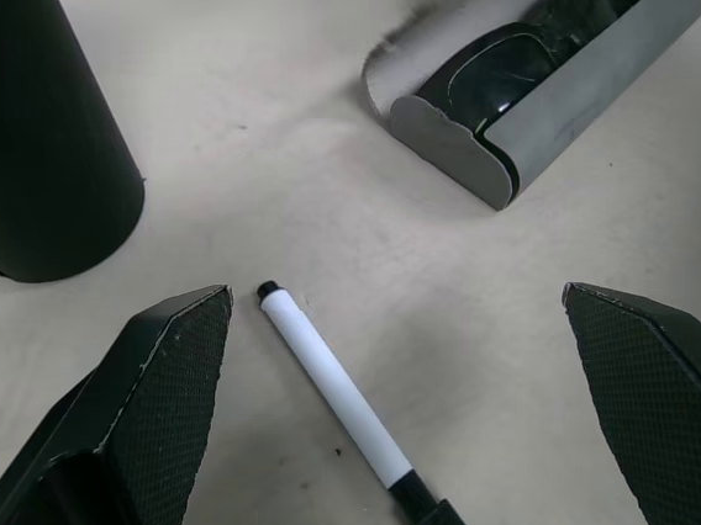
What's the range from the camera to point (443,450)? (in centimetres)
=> 14.0
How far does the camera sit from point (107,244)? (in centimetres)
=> 17.2
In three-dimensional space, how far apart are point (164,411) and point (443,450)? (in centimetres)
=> 9.5
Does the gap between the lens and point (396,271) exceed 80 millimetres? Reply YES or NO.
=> YES.
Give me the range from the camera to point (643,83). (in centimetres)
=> 21.9
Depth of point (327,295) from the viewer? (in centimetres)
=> 16.6
